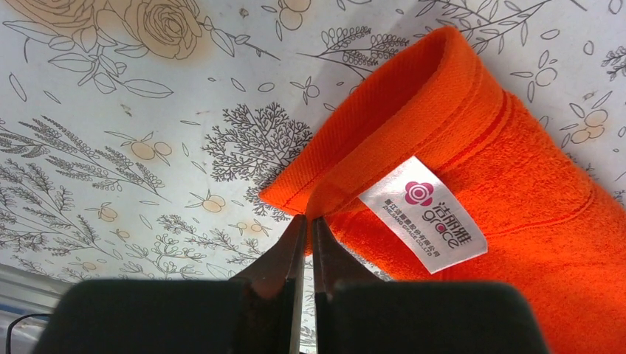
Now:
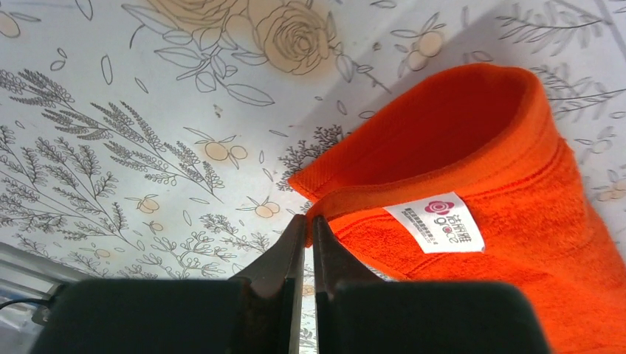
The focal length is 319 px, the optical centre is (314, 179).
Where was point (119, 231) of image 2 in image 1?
[94, 242]
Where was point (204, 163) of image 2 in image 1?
[137, 164]
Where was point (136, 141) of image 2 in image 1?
[71, 152]
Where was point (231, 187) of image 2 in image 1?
[171, 185]
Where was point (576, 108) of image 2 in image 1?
[494, 35]
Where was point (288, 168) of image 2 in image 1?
[214, 157]
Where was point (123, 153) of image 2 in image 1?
[65, 166]
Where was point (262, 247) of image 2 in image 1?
[226, 243]
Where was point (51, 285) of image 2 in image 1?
[57, 300]
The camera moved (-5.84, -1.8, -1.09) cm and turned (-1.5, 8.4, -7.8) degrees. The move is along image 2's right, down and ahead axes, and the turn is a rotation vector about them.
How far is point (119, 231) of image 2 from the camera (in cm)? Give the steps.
Match in image 1: (94, 242)
Lens distortion: small
Without the rotation = (94, 242) rotated by (1.5, -8.4, 7.8) degrees = (11, 203)
Shift in x = 11 - 119 = -108 px
Pixels from centre = 11 - 314 = -303 px
Depth = (focal length * move right - pixels from centre * move ahead) / shift = (319 * (-5.84) - (-303) * (-1.09)) / (-108) = (-1862.96 - 330.27) / (-108) = -2193.23 / (-108) = 20.3 cm
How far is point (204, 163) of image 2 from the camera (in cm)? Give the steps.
Match in image 1: (137, 164)
Lens distortion: small
Without the rotation = (137, 164) rotated by (1.5, -8.4, 7.8) degrees = (74, 124)
Shift in x = 74 - 204 = -130 px
Pixels from centre = 74 - 314 = -240 px
Depth = (focal length * move right - pixels from centre * move ahead) / shift = (319 * (-5.84) - (-240) * (-1.09)) / (-130) = (-1862.96 - 261.6) / (-130) = -2124.56 / (-130) = 16.3 cm
